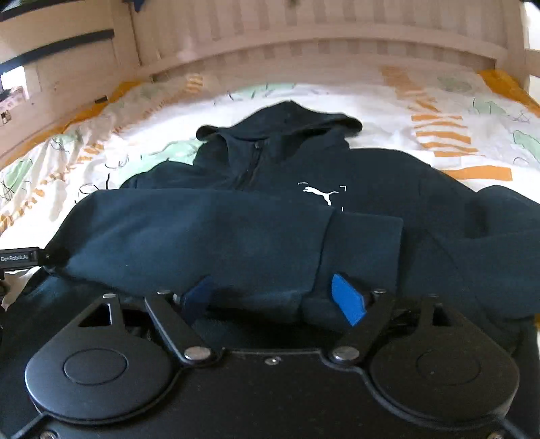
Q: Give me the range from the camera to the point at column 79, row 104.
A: around 797 mm
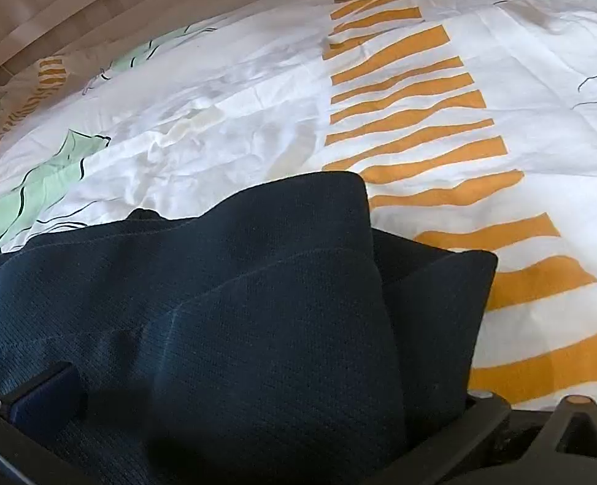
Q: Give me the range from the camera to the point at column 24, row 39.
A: around 1087 mm
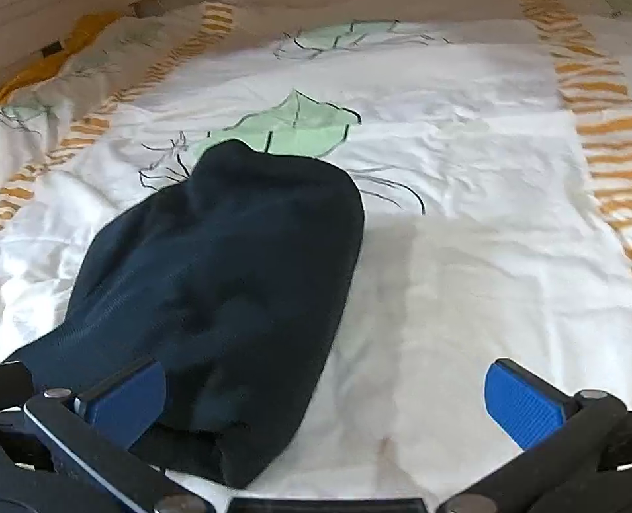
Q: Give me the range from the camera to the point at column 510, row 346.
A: around 265 mm
